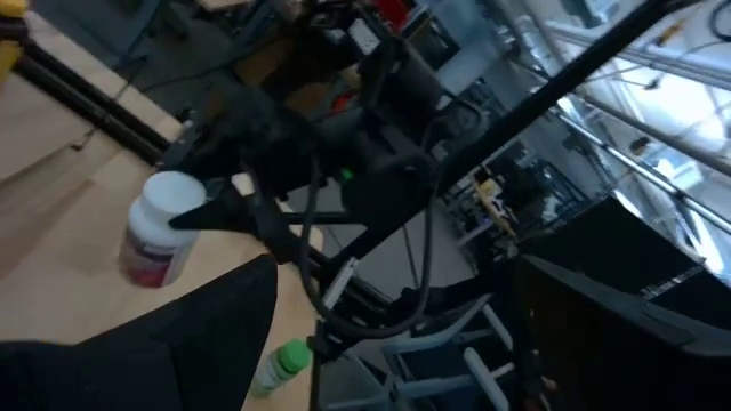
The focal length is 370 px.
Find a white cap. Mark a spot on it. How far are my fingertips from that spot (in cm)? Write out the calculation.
Where the fingertips would meet: at (402, 273), depth: about 11.0 cm
White cap: at (174, 193), depth: about 33.3 cm
Forward = object depth - fingertip depth = 33.3 - 11.0 = 22.3 cm
Right of the fingertips: about -18.5 cm
Down from the fingertips: about -3.3 cm
Distance = sqrt(forward^2 + right^2 + down^2) = sqrt(22.3^2 + (-18.5)^2 + (-3.3)^2) = 29.2 cm
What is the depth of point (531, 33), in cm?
450.0
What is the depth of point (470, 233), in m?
5.38
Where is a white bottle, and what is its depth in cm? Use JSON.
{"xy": [155, 246], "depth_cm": 33.1}
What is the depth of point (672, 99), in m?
3.35
